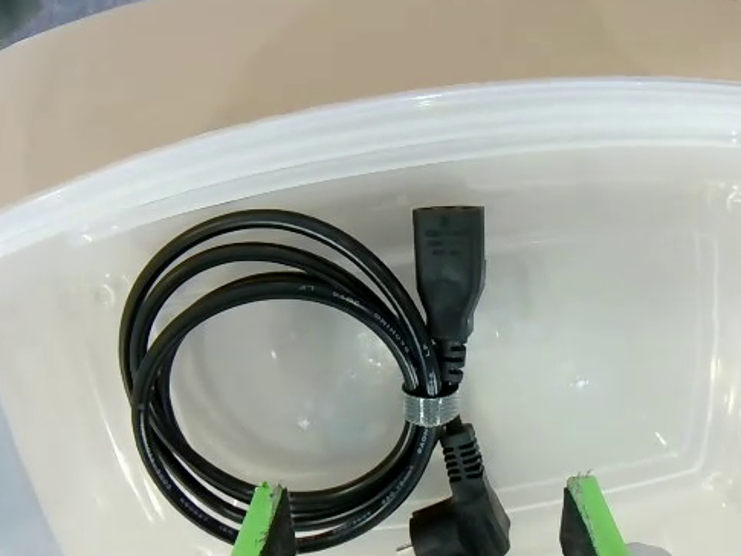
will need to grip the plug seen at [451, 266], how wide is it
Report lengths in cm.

1.9 cm

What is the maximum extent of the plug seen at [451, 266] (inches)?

2.4 in

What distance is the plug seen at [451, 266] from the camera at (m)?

0.175 m

